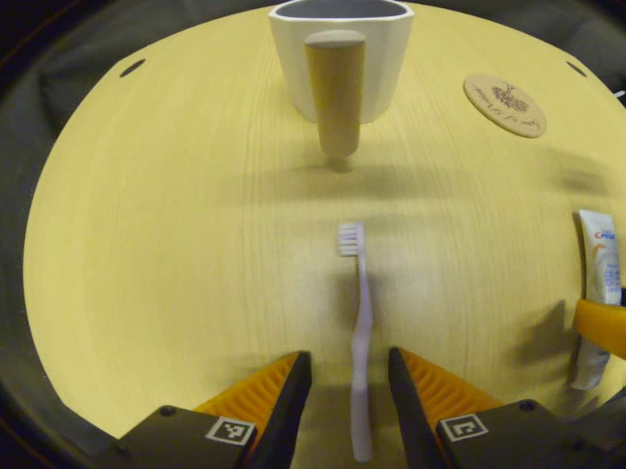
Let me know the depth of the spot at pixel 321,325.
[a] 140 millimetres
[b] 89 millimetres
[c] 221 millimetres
a
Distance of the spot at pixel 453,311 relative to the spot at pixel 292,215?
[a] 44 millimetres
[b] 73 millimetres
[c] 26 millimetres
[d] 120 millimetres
d
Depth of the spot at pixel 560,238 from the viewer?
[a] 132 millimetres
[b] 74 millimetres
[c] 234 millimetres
a
